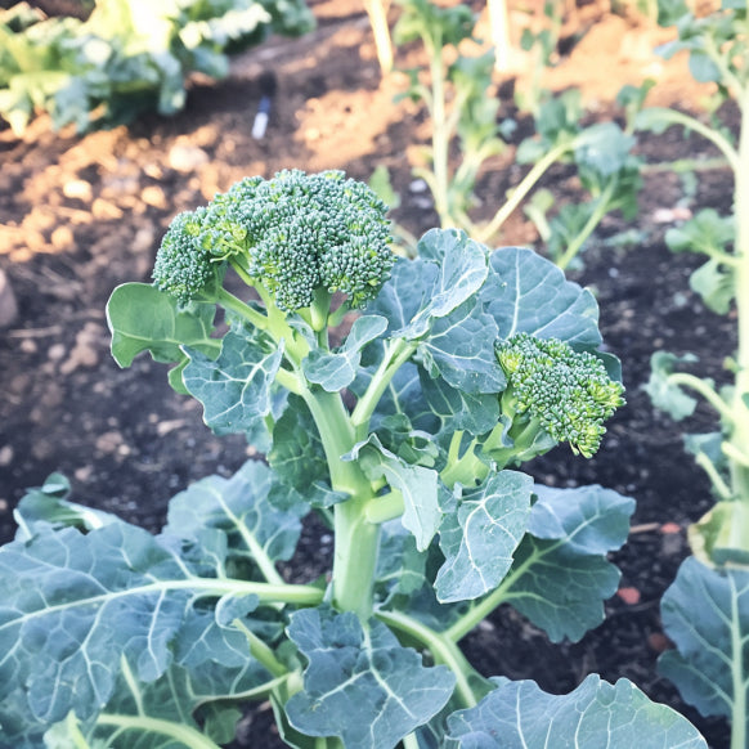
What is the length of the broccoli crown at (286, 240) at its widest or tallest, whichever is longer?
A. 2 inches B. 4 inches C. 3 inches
B
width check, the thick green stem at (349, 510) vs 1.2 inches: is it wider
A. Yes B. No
B
